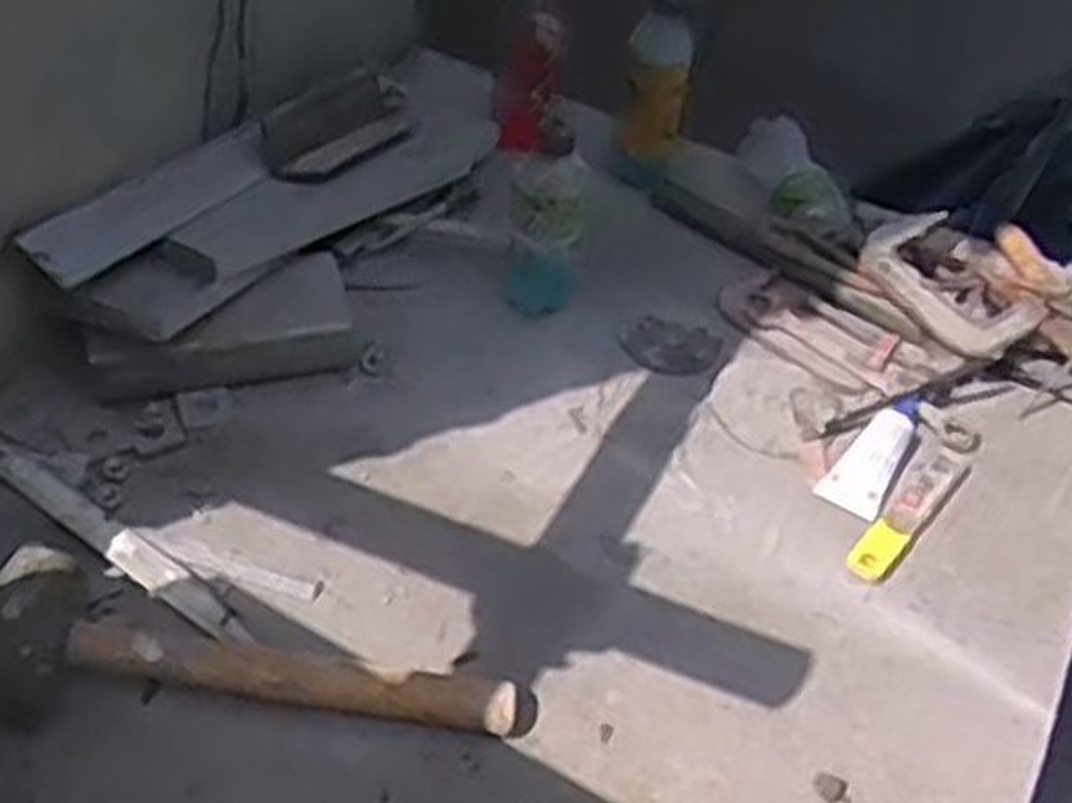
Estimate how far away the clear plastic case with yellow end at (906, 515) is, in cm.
92.1
